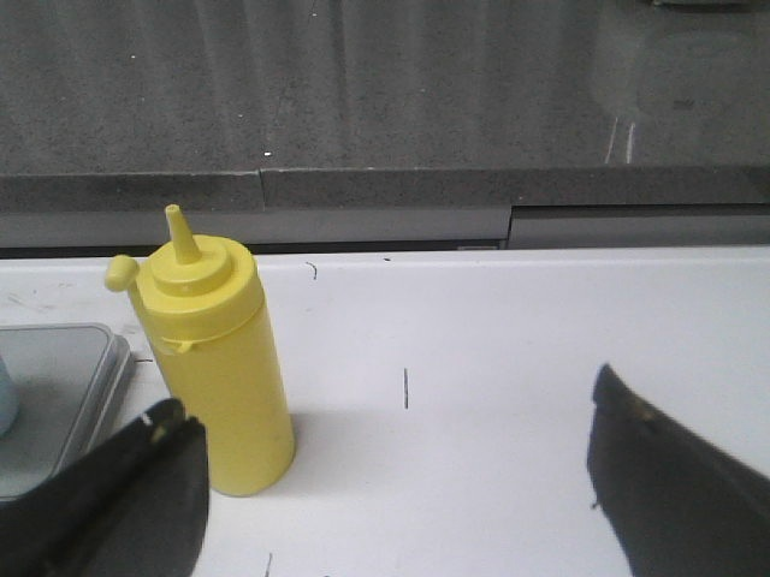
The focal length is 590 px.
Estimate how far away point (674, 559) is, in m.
0.085
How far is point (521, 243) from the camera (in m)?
0.577
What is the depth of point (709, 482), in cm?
7.9
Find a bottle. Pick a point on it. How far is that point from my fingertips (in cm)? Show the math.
Where the fingertips would meet: pixel (396, 437), depth ≈ 11.7 cm
Bottle: pixel (196, 295), depth ≈ 28.0 cm
Ahead = object depth − fingertip depth = 28.0 − 11.7 = 16.3 cm
Right of the fingertips ≈ -9.0 cm
Down from the fingertips ≈ -2.2 cm
Distance = √(ahead² + right² + down²) = √(16.3² + (-9.0)² + (-2.2)²) = 18.7 cm
